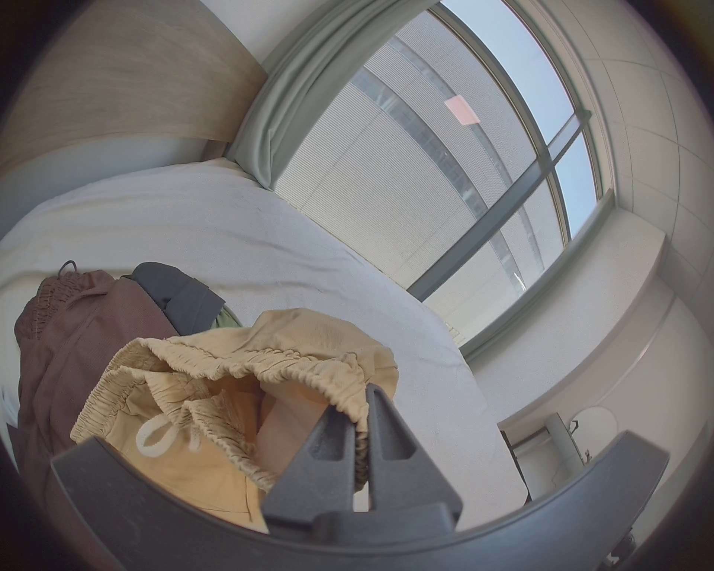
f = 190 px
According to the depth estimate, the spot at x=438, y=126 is 92.0cm from the camera.
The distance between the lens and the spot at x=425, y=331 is 103.7cm.
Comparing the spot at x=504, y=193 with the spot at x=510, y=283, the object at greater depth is the spot at x=510, y=283.
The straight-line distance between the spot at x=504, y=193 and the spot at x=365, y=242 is 119.7cm.
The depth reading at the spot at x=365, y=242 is 131.5cm.
